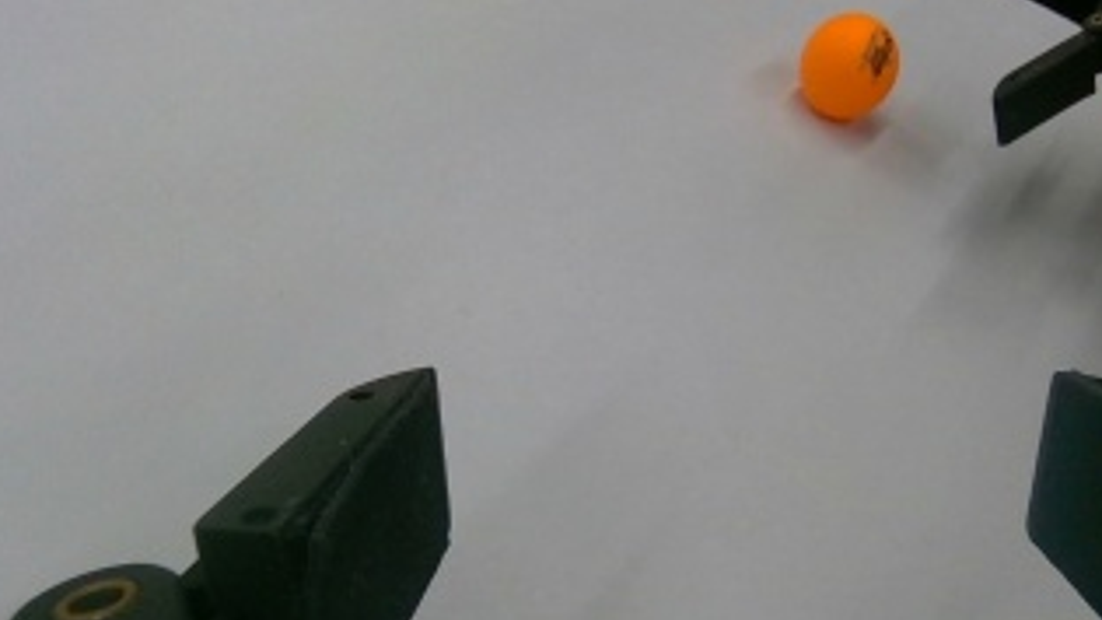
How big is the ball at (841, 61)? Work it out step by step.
True size ≈ 3.9 cm
Edges: (813, 33), (882, 102)
Size in the image = √((882 − 813)² + (102 − 33)²) = 98 px
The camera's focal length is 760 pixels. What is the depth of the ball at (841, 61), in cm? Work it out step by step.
Distance from the camera = focal length × true size ÷ size in the image = 760 × 3.9 ÷ 98 = 30.2 cm
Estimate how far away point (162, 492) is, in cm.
17.5
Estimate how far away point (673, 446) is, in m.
0.213
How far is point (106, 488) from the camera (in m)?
0.172
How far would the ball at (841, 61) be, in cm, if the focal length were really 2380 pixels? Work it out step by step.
Distance from the camera = focal length × true size ÷ size in the image = 2380 × 3.9 ÷ 98 = 94.7 cm
